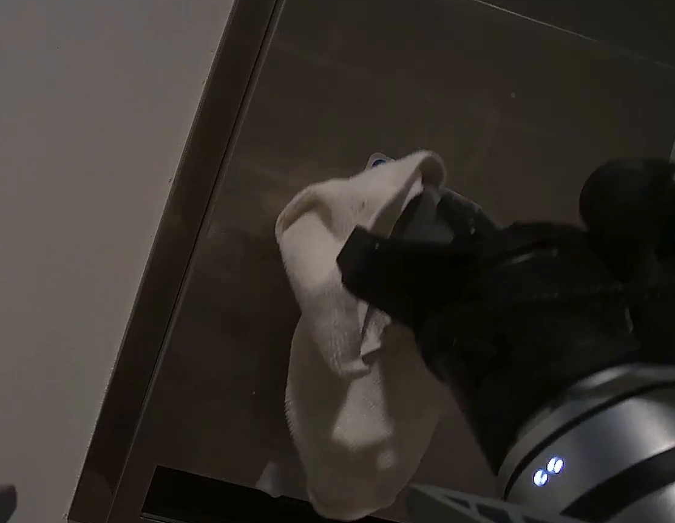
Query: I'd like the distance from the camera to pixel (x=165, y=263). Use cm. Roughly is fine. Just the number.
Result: 34
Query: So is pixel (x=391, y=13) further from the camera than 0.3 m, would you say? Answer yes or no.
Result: Yes
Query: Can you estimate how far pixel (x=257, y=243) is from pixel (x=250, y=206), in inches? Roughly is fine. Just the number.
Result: 1
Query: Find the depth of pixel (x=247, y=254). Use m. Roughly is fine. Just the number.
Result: 0.36
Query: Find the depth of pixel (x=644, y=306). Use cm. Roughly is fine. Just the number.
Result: 20
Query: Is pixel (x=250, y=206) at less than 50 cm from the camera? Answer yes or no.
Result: Yes
